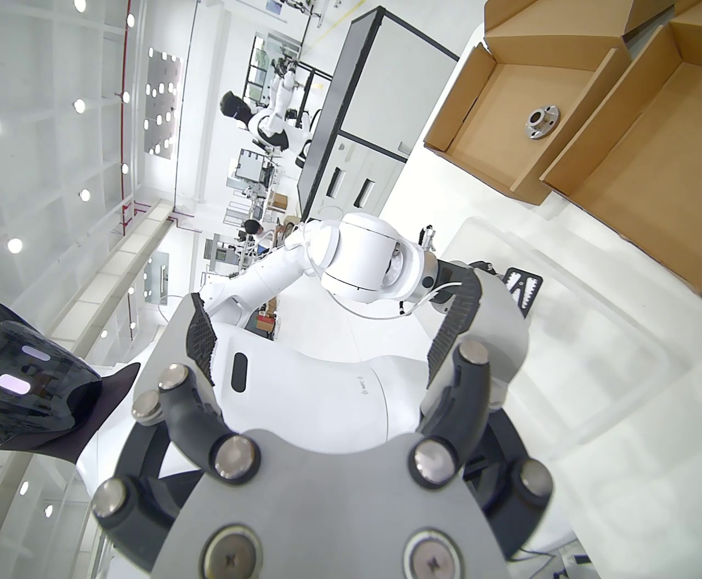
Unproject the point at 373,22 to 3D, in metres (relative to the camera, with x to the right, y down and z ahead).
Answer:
(0.119, -0.784, 0.740)

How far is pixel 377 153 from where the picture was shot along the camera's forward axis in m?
1.00

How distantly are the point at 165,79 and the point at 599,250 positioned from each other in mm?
5508

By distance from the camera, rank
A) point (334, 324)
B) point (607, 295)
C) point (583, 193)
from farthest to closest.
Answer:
1. point (334, 324)
2. point (583, 193)
3. point (607, 295)

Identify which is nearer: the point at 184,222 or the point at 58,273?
the point at 58,273

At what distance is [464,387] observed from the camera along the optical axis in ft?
0.22

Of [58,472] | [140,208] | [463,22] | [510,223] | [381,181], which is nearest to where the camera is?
[510,223]

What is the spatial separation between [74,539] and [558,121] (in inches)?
247.40

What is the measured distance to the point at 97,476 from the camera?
12.12 inches

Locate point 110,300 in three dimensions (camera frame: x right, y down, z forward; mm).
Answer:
(-3505, 295, 4041)

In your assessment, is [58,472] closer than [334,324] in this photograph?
No

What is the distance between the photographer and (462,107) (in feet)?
1.85

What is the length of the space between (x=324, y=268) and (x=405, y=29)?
0.94 m

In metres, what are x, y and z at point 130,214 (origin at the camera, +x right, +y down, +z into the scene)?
(-3.757, -1.246, 4.750)

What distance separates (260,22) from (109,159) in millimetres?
3082

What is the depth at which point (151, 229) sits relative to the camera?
4.74m

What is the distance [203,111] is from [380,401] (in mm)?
5156

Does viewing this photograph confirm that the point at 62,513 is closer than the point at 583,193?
No

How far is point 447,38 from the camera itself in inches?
69.53

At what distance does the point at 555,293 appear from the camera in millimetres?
354

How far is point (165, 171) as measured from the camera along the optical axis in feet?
15.18

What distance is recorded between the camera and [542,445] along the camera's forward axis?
1.077 ft

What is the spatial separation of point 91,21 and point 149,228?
2.98 m
